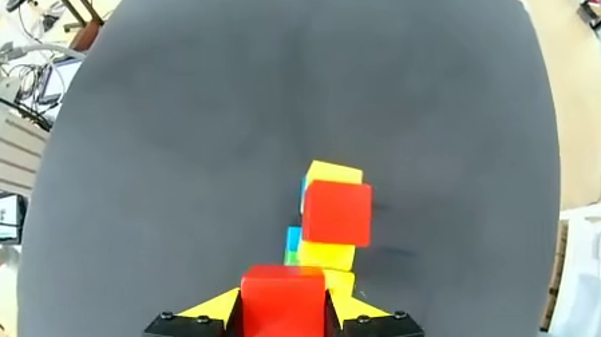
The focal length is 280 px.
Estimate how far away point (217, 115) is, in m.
0.259
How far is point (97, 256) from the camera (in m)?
0.231
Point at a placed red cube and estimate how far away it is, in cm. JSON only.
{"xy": [336, 209], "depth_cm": 13.0}
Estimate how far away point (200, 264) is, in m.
0.236
